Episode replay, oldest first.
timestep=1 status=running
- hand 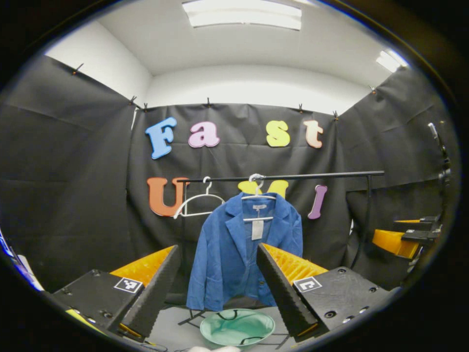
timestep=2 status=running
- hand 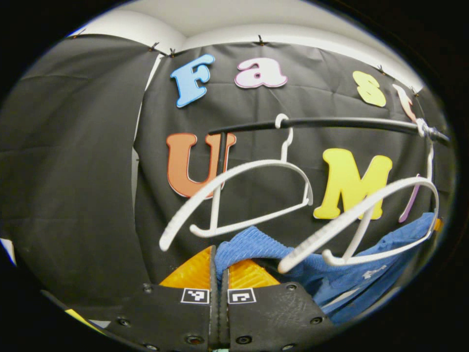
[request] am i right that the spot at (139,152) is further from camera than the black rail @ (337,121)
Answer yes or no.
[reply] Yes.
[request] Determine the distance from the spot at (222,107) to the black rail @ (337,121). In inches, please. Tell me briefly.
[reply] About 20.0in.
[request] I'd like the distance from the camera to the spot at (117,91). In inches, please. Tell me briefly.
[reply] Looks like 18.2in.
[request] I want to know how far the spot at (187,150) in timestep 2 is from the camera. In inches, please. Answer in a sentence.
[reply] That's 23.9in.
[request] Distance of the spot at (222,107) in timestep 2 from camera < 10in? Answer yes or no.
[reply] No.
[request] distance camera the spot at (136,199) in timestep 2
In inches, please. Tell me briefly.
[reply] 25.8in or so.
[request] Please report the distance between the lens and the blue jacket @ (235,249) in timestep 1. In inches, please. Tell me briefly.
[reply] Approximately 19.5in.
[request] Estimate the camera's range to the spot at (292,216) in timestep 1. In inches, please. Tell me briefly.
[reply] About 22.3in from the camera.
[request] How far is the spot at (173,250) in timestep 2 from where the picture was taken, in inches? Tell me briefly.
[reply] 23.6in.
